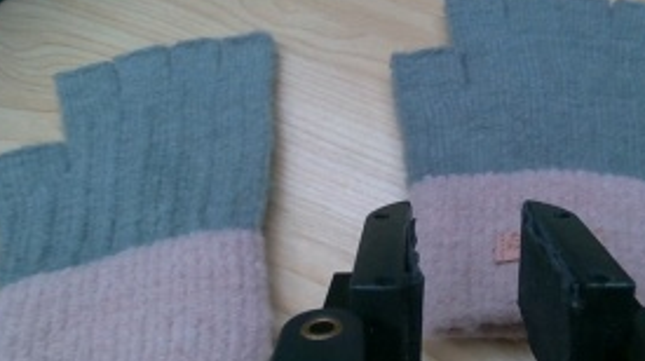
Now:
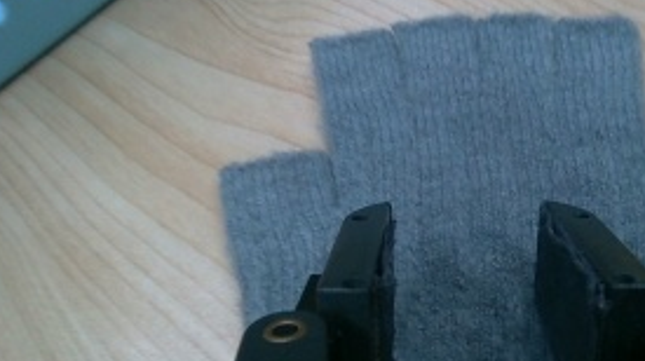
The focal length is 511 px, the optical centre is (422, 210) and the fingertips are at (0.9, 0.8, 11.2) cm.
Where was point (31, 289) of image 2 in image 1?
out of view
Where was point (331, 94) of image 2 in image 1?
[68, 106]
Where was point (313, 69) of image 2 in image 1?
[57, 93]
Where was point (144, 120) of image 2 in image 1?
out of view
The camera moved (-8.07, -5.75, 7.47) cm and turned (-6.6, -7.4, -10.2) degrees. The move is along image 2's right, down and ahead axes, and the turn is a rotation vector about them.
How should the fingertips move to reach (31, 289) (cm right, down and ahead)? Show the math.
Same point in image 1: out of view, so can't triangulate
Estimated depth ≈ 13.4 cm
Right of the camera = (x - centre x) * depth / focal length = (31 - 422) * 13.4 / 511 = -10.3 cm
Down from the camera = (y - centre y) * depth / focal length = (289 - 210) * 13.4 / 511 = 2.1 cm
From the fingertips = (right, down, depth) - fingertips = (-10.3, 2.1, 13.4) - (0.9, 0.8, 11.2) = (-11.2, 1.3, 2.2) cm
If I closed now, would that point be between the fingertips? no
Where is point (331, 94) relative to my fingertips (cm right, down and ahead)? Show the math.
Same point in image 1: (68, 106)
Lens distortion: small
Without the rotation = (68, 106) rotated by (6.6, 7.4, 10.2) degrees = (175, 0)
Parallax in x = 175 - 331 = -156 px
Pixels from centre = 175 - 422 = -247 px
Depth = (focal length * move right - pixels from centre * move ahead) / parallax = (511 * (-8.07) - (-247) * 7.47) / (-156) = (-4123.77 - (-1845.09)) / (-156) = -2278.68 / (-156) = 14.6 cm
Right of the camera = (x - centre x) * depth / focal length = (331 - 422) * 14.6 / 511 = -2.6 cm
Down from the camera = (y - centre y) * depth / focal length = (94 - 210) * 14.6 / 511 = -3.3 cm
From the fingertips = (right, down, depth) - fingertips = (-2.6, -3.3, 14.6) - (0.9, 0.8, 11.2) = (-3.5, -4.1, 3.4) cm
If I closed now, would that point be between the fingertips? no
